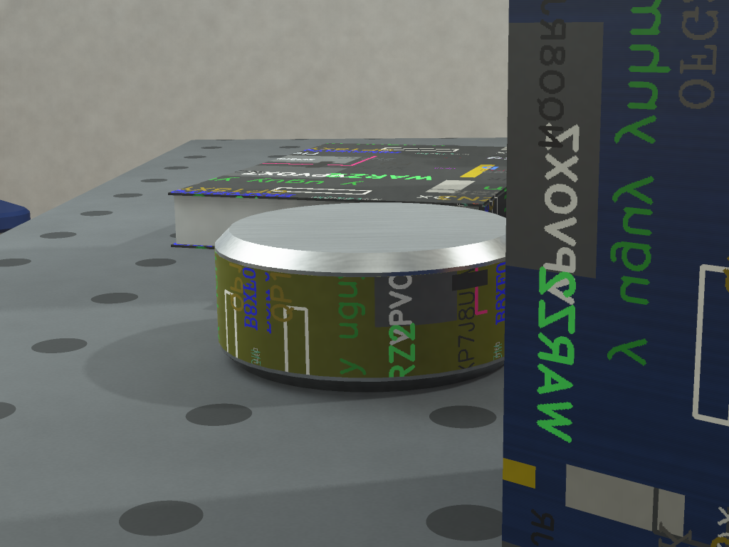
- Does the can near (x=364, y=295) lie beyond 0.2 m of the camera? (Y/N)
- Y
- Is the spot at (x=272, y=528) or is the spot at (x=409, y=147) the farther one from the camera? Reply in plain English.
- I think the spot at (x=409, y=147).
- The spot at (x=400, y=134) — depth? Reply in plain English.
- I'd estimate 3.934 m.
